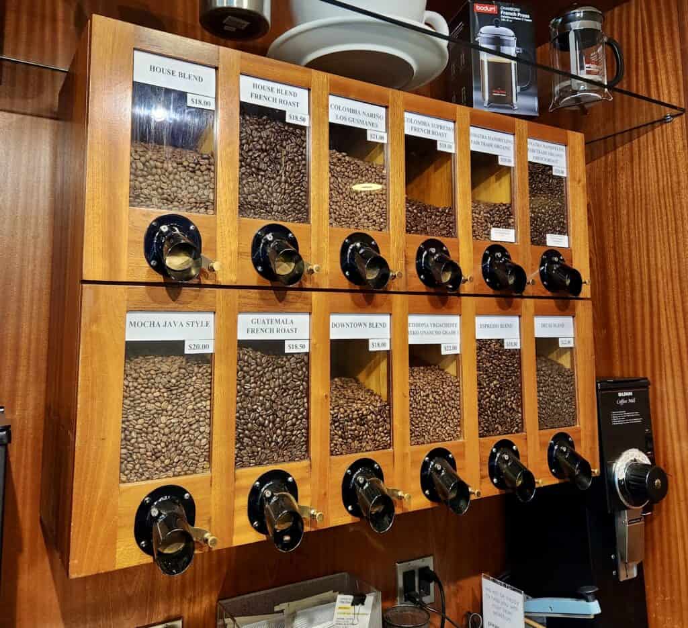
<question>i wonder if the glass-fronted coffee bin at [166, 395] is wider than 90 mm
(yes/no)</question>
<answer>yes</answer>
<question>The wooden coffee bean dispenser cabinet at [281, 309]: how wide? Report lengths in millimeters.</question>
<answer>909 mm</answer>
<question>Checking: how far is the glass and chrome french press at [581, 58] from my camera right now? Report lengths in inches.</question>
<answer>70.4 in</answer>
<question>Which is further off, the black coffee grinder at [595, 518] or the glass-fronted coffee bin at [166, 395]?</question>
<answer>the black coffee grinder</answer>
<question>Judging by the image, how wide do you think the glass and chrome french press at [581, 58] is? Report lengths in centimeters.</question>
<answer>15.5 cm</answer>
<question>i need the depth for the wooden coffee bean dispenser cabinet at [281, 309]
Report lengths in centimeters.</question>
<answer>140.7 cm</answer>
